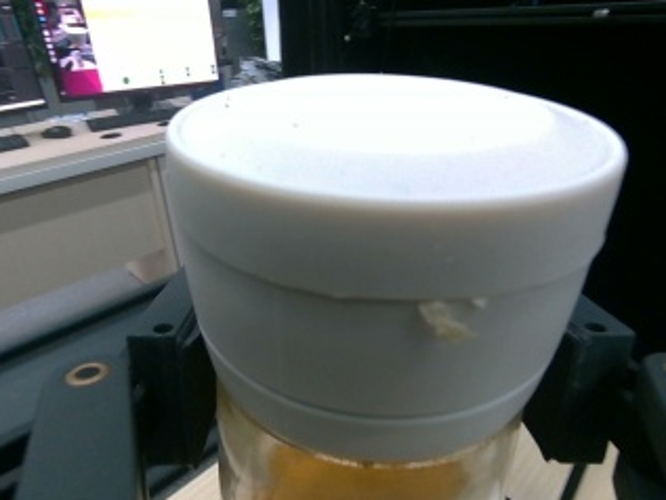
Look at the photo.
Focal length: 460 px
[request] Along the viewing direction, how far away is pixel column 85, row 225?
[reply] 55.7 inches
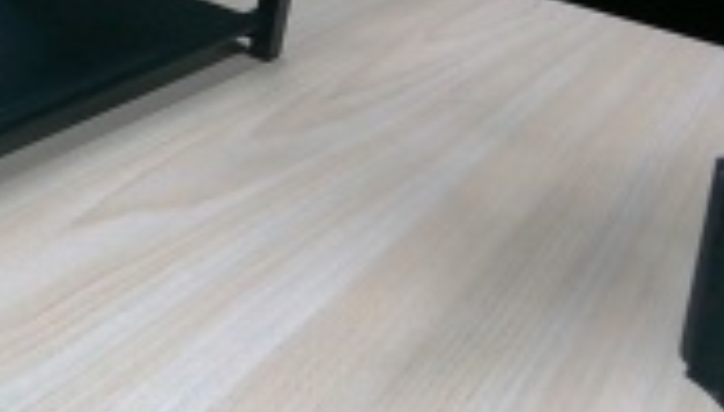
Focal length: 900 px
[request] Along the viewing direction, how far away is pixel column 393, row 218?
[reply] 11.7 inches
